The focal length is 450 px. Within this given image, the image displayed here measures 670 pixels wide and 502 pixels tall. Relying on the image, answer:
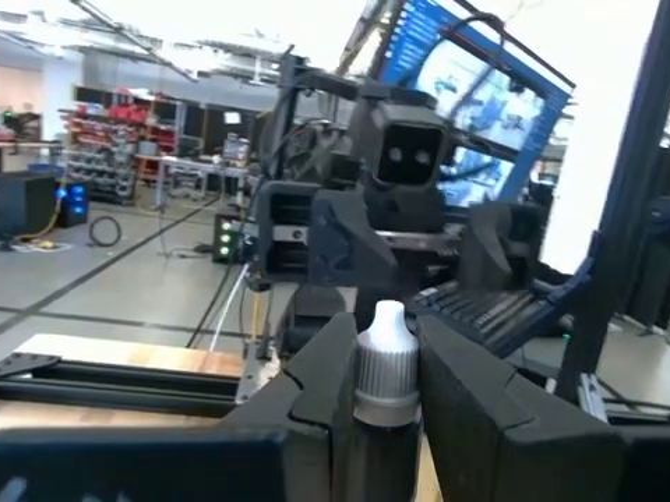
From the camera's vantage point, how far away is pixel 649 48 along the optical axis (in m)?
0.504

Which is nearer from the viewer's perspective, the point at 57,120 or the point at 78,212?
the point at 78,212

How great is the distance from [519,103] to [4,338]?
262.0cm

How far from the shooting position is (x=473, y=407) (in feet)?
0.217

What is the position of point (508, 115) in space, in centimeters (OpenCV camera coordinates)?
(39.6, -31.0, 102.1)

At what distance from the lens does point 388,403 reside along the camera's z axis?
92 millimetres

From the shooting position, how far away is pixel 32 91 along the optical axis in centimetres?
475.6

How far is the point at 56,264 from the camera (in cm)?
348.4

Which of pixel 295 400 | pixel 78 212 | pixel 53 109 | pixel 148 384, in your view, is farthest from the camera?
pixel 53 109

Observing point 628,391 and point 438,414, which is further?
point 628,391

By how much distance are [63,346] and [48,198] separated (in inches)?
160.03

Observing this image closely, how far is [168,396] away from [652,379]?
137.52 inches

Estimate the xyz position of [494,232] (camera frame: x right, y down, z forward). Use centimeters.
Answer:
(9.3, -1.1, 26.2)

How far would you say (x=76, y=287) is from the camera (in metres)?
3.101

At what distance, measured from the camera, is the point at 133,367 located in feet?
1.984

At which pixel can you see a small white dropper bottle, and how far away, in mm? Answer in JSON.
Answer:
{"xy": [384, 359], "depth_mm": 92}

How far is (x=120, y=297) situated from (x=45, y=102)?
10.025 ft

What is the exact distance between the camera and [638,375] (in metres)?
3.034
